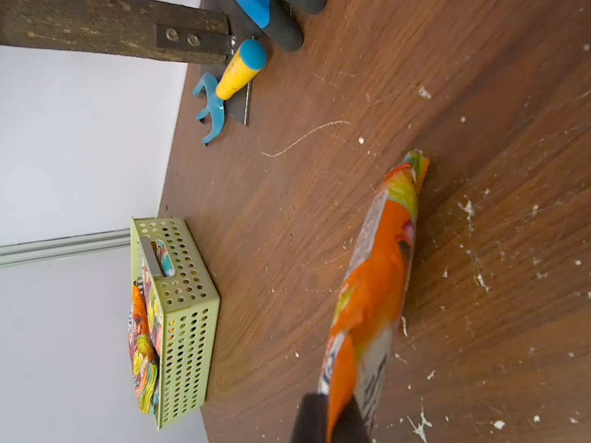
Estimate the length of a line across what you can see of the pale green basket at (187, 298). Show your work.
True span ≈ 31.6 cm
Opposite edges: (165, 219), (194, 408)
Span in the image = sqrt((194 - 165)^2 + (408 - 219)^2) = 191 px
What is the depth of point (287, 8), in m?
0.30
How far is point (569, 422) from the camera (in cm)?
16.3
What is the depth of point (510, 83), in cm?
16.8
